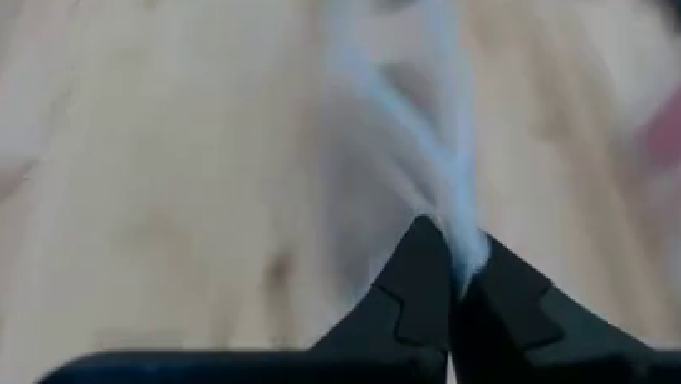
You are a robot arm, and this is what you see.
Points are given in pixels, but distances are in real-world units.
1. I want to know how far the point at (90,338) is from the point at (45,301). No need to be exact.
about 32 mm
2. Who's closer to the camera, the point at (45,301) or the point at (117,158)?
the point at (45,301)
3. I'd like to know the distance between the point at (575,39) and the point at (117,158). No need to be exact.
about 425 mm
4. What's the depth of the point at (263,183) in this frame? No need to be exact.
about 365 mm
